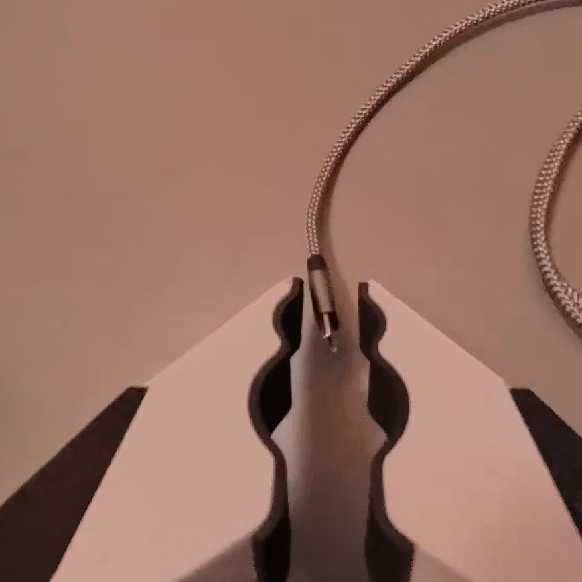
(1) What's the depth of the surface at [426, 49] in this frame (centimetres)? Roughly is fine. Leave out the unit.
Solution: 19
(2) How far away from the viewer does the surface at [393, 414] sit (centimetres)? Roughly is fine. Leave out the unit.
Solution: 10
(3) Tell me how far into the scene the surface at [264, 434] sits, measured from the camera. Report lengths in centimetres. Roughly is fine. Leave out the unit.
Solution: 10
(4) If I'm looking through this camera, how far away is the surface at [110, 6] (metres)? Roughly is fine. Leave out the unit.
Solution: 0.23
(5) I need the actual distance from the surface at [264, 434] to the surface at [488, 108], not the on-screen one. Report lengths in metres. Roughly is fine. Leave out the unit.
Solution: 0.14
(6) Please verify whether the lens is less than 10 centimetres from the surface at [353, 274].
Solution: no
